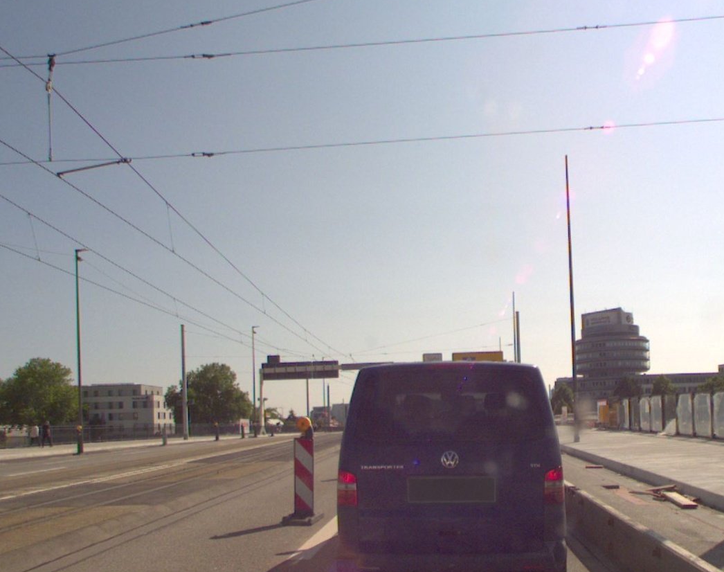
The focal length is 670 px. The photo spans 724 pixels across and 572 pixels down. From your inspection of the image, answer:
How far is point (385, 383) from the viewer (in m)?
5.21

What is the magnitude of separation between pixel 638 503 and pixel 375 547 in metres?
7.03

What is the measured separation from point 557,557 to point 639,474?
11.2m

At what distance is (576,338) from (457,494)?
24304 mm

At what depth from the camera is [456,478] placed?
16.0 ft

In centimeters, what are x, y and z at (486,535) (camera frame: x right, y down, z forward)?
(93, 183, 475)

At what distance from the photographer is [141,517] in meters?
9.47

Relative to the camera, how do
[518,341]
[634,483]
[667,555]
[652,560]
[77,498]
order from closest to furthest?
[667,555], [652,560], [77,498], [634,483], [518,341]

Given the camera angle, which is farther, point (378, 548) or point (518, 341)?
point (518, 341)

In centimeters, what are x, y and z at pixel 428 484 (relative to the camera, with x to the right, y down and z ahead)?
(52, 152, 506)

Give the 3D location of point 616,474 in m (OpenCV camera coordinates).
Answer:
(6.37, 4.57, 15.69)

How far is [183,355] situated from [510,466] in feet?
187

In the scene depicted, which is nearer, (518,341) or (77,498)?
(77,498)

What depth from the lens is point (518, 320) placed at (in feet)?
181

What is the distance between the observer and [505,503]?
482 cm

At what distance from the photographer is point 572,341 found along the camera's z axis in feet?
90.5

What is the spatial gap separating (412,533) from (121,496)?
846cm

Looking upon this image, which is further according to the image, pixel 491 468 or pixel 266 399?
pixel 266 399

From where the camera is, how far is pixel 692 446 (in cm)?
2004

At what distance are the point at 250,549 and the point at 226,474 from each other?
26.9 feet

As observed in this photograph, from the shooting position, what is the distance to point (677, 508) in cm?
992

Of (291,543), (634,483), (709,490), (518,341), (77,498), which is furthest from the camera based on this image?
(518,341)

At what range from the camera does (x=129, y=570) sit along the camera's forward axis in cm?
654
